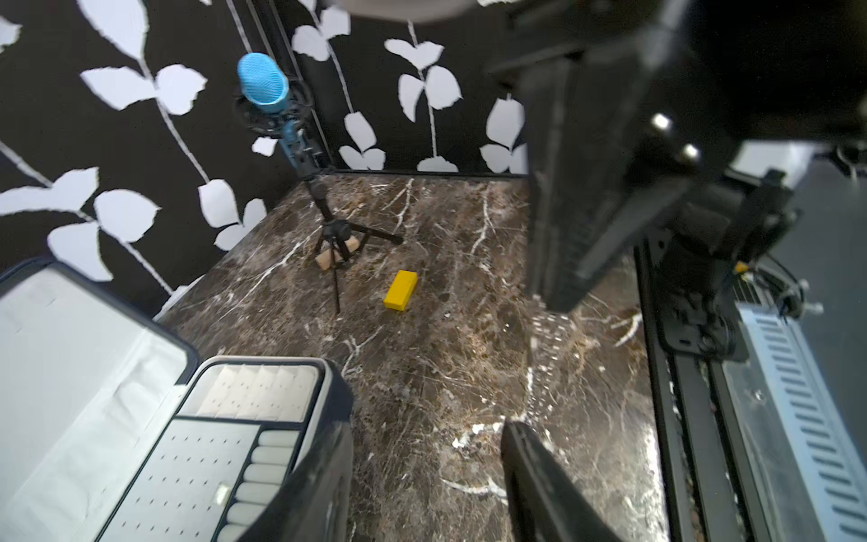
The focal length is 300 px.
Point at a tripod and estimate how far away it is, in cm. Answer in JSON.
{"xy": [338, 228], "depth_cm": 44.7}
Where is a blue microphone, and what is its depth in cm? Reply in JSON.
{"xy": [263, 80], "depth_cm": 35.1}
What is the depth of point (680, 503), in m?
0.249
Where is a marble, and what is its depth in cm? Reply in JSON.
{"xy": [459, 364], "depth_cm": 36.4}
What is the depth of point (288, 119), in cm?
40.0
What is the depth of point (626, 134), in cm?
8.2
